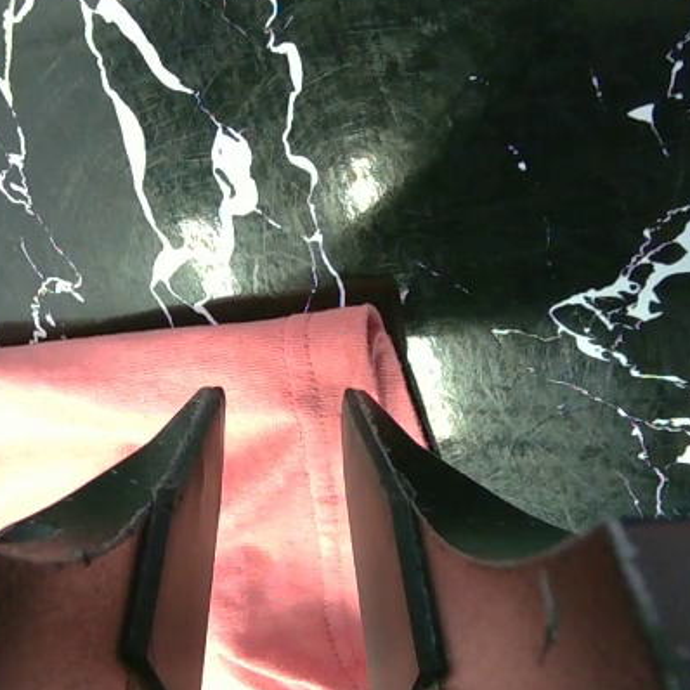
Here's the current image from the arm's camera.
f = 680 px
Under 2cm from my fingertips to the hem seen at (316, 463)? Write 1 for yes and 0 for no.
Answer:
0
